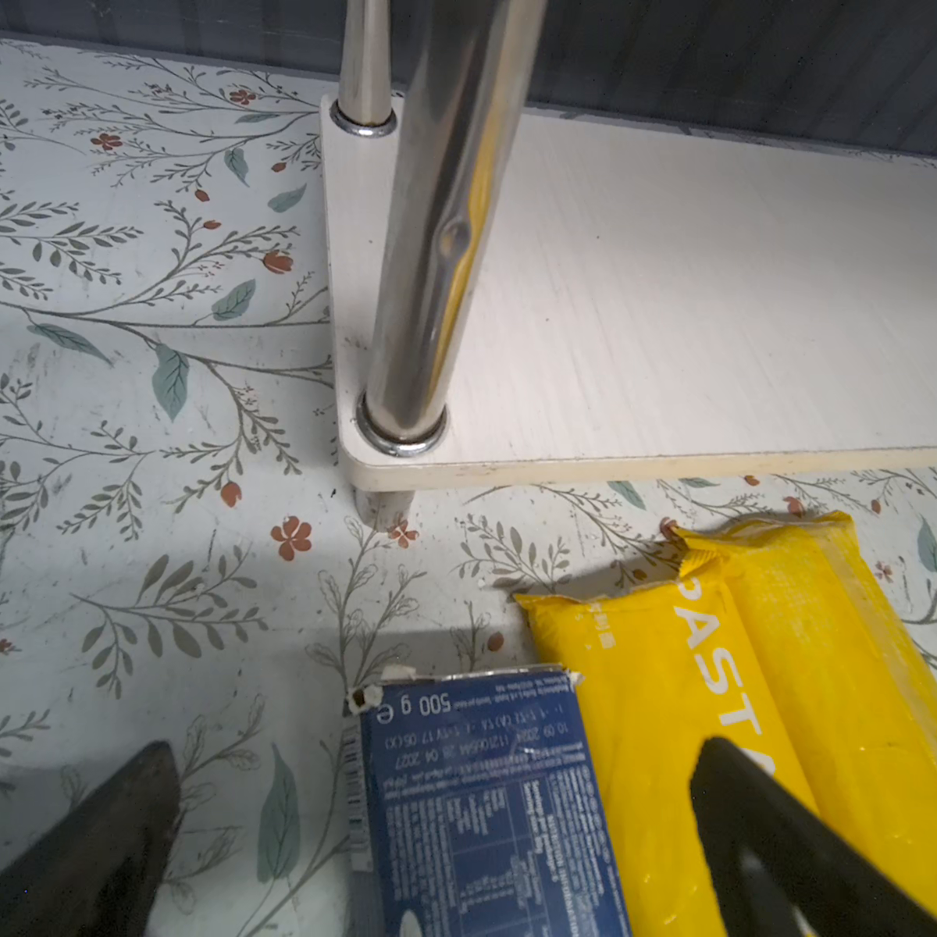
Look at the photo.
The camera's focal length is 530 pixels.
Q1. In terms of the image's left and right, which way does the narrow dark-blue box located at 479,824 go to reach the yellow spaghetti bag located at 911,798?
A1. Right.

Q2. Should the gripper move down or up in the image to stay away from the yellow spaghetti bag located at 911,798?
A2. Up.

